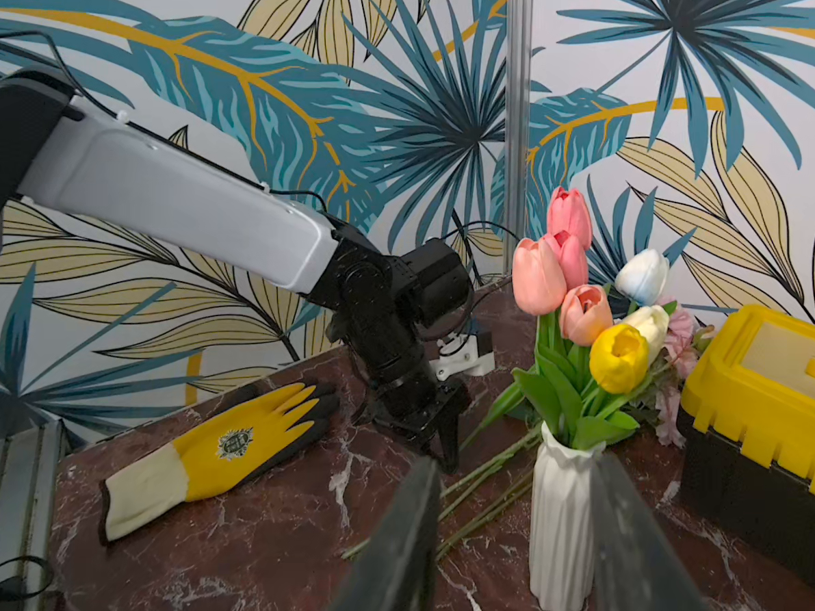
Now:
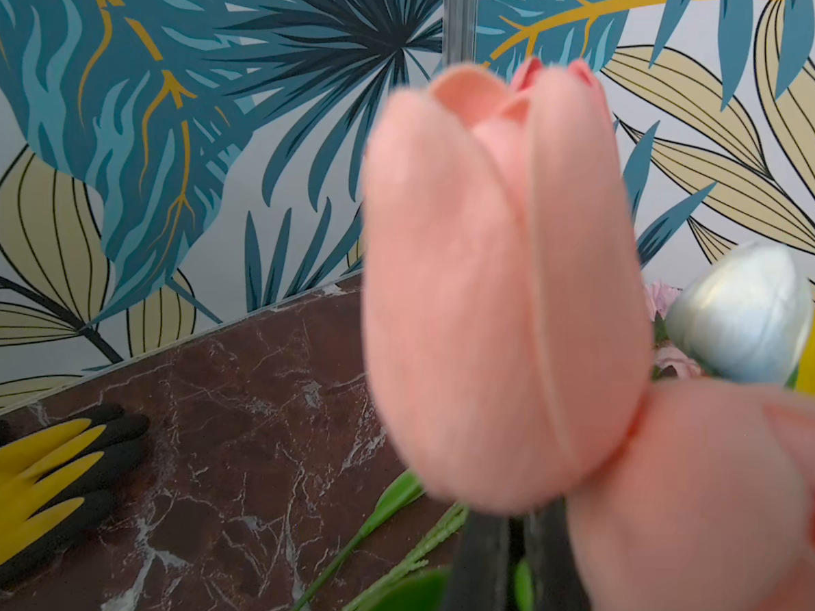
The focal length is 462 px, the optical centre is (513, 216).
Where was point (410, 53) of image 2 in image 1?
[483, 144]
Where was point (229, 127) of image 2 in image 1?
[371, 202]
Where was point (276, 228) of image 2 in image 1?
hidden
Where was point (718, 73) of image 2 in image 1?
[691, 155]
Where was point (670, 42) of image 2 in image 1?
[660, 135]
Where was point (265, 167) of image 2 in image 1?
[390, 226]
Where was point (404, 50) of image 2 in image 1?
[479, 143]
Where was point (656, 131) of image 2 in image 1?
[655, 193]
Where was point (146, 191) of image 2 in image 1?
hidden
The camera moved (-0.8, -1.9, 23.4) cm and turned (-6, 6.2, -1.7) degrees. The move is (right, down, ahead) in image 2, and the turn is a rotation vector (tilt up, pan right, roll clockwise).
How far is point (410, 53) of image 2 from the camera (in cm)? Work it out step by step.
Match in image 1: (483, 144)
Lens distortion: small, but non-square pixels can throw off triangulation
Depth by eye ≈ 62.1 cm
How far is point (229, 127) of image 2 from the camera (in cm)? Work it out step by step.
Match in image 1: (371, 202)
Lens distortion: small
Corrected for the turn = (371, 202) rotated by (6, -6.2, 1.7) degrees = (314, 146)
Shift in x = 314 - 229 = 85 px
Pixels from centre = 314 - 513 = -199 px
Depth = (focal length · move right - pixels from centre · move ahead) / shift = (462 · (-0.8) - (-199) · 23.4) / 85 = (-369.6 - (-4656.6)) / 85 = 4287 / 85 = 50.4 cm
